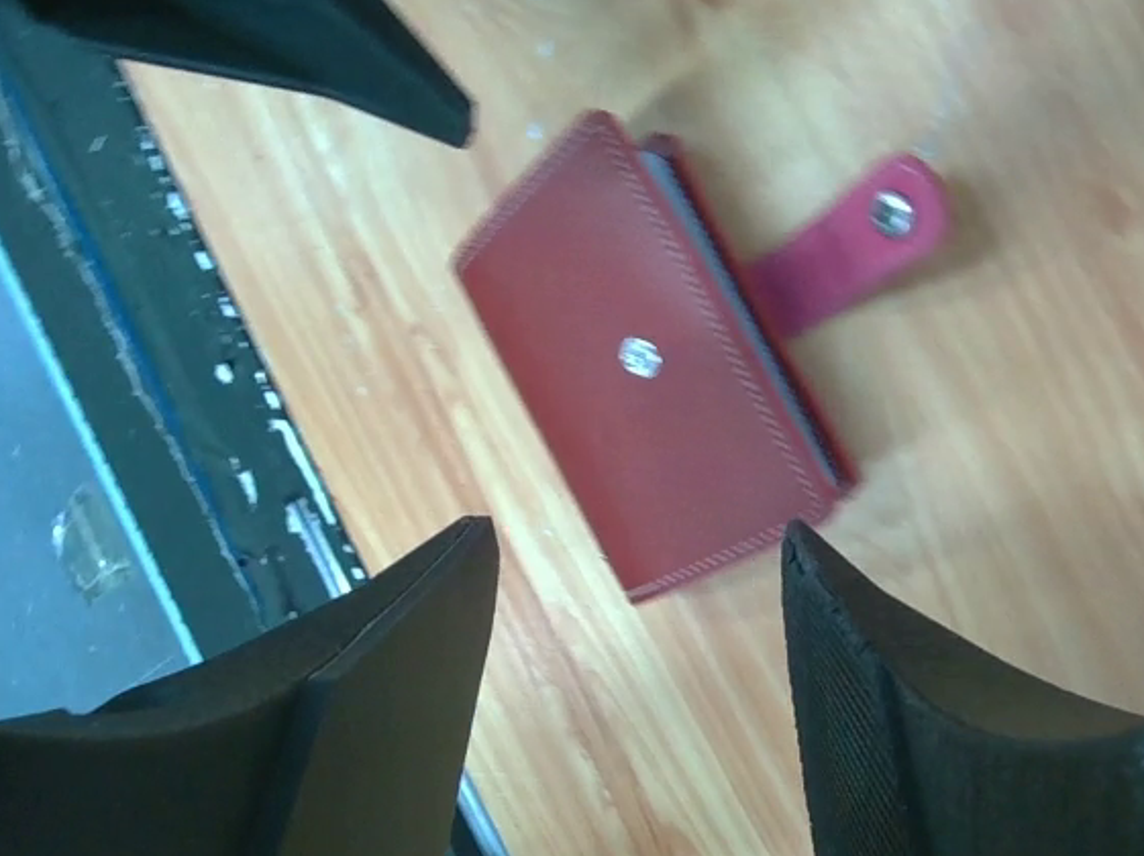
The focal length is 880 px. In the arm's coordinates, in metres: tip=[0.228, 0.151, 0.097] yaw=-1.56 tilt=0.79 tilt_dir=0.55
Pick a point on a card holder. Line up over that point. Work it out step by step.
Card holder: at (639, 331)
Spot straight below the gripper: (748, 466)
Gap right in the picture ≈ -0.029 m
Gap up in the picture ≈ 0.028 m
Picture right, in the arm's axes = (cos(yaw), sin(yaw)) = (cos(-1.56), sin(-1.56)) = (0.011, -1.000)
Picture up, in the arm's axes = (-sin(yaw), cos(yaw)) = (1.000, 0.011)
Move = gap right * picture right + gap up * picture up = -0.029 * (0.011, -1.000) + 0.028 * (1.000, 0.011) = (0.028, 0.029) m
Goal = tip + move = (0.228, 0.151) + (0.028, 0.029) = (0.256, 0.180) m
Distance to move = sqrt(0.028^2 + 0.029^2) = 0.040 m
Lined up to begin with (within 0.02 m)? 0.040 >= 0.02, so no
